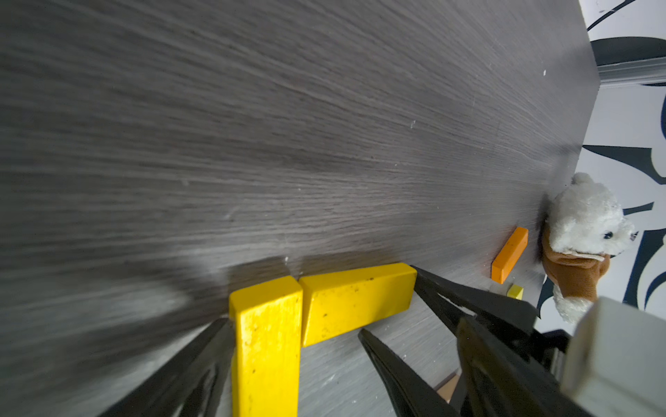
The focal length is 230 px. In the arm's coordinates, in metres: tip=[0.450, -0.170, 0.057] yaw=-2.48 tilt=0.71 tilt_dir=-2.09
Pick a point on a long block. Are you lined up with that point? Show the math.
Long block: pixel (267, 353)
Going straight down, the gripper lands at: (309, 303)
Offset right in the image ~ -0.024 m
Offset up in the image ~ -0.011 m
Image right, in the arm's axes = (cos(yaw), sin(yaw)) = (cos(-2.48), sin(-2.48)) = (-0.789, -0.614)
Image up, in the arm's axes = (-sin(yaw), cos(yaw)) = (0.614, -0.789)
Move = offset right * image right + offset up * image up = -0.024 * (-0.789, -0.614) + (-0.011) * (0.614, -0.789) = (0.012, 0.023) m
Target = tip + move = (0.450, -0.170) + (0.012, 0.023) = (0.462, -0.147) m
Length of the move = sqrt(0.012**2 + 0.023**2) = 0.026 m
Lined up (within 0.02 m)? 0.026 >= 0.02, so no
